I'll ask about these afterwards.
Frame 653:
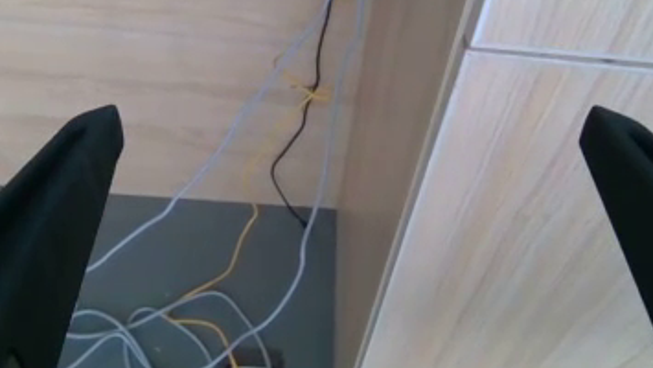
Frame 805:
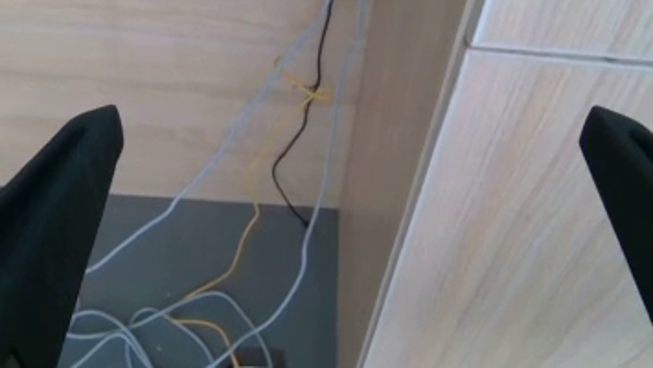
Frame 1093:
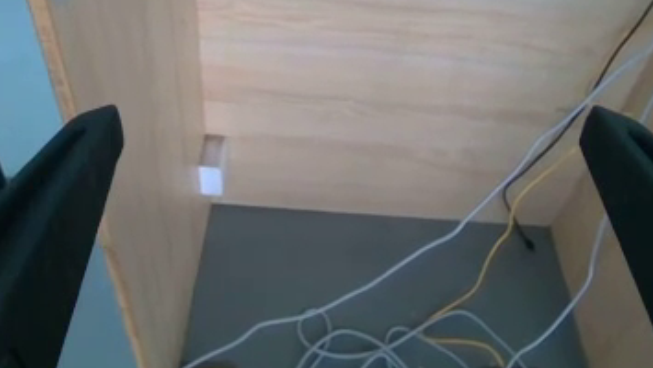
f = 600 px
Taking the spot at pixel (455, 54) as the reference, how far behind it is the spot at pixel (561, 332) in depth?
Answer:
18.3 cm.
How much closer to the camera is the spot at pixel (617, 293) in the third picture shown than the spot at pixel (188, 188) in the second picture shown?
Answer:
20.1 cm.
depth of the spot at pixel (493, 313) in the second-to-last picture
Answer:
63.7 cm.
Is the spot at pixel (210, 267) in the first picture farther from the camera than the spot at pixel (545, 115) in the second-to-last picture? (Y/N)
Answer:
Y.
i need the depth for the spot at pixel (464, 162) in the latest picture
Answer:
119.3 cm.
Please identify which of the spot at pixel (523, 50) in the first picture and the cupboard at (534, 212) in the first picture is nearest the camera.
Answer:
The spot at pixel (523, 50) in the first picture.
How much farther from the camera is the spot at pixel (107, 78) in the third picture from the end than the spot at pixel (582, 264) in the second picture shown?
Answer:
50.5 cm.
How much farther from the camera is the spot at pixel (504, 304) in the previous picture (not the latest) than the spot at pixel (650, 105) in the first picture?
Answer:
20.9 cm.
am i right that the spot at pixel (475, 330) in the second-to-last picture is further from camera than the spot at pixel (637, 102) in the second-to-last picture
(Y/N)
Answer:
Y.
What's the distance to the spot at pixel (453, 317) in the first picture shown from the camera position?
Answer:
64.8 cm.
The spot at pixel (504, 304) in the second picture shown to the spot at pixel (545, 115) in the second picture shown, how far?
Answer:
26.0 cm.
